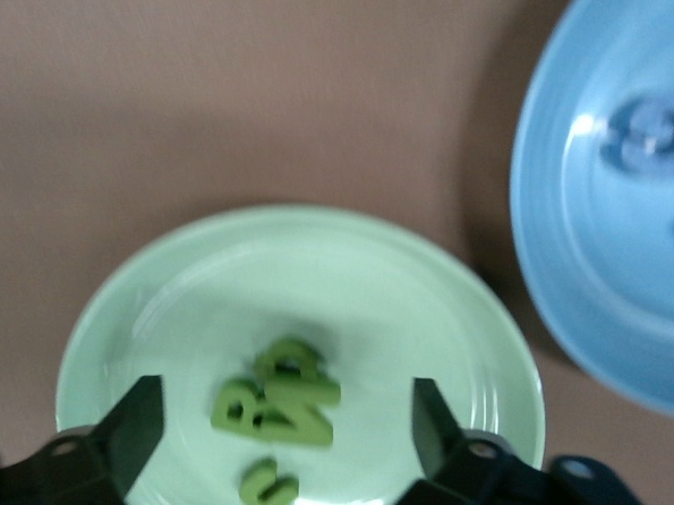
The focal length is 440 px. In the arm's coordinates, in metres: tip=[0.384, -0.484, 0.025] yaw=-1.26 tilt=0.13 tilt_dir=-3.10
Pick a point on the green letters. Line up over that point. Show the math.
Green letters: pixel (278, 399)
Spot straight below the gripper: (292, 377)
Gap right in the image ~ -0.006 m
Gap up in the image ~ -0.010 m
Image right, in the arm's axes = (cos(yaw), sin(yaw)) = (cos(-1.26), sin(-1.26)) = (0.306, -0.952)
Image up, in the arm's axes = (-sin(yaw), cos(yaw)) = (0.952, 0.306)
Move = gap right * image right + gap up * image up = -0.006 * (0.306, -0.952) + (-0.010) * (0.952, 0.306) = (-0.011, 0.003) m
Target = tip + move = (0.384, -0.484) + (-0.011, 0.003) = (0.373, -0.481) m
Length of the move = sqrt((-0.011)**2 + 0.003**2) = 0.011 m
Lined up before the move (within 0.02 m)? 0.011 < 0.02, so yes
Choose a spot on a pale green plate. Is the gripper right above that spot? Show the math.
Pale green plate: pixel (177, 300)
Spot straight below the gripper: (292, 377)
Gap right in the image ~ -0.049 m
Gap up in the image ~ 0.031 m
Image right, in the arm's axes = (cos(yaw), sin(yaw)) = (cos(-1.26), sin(-1.26)) = (0.306, -0.952)
Image up, in the arm's axes = (-sin(yaw), cos(yaw)) = (0.952, 0.306)
Move = gap right * image right + gap up * image up = -0.049 * (0.306, -0.952) + 0.031 * (0.952, 0.306) = (0.015, 0.056) m
Target = tip + move = (0.384, -0.484) + (0.015, 0.056) = (0.399, -0.428) m
Length of the move = sqrt(0.015**2 + 0.056**2) = 0.058 m
Lined up (within 0.02 m)? 0.058 >= 0.02, so no
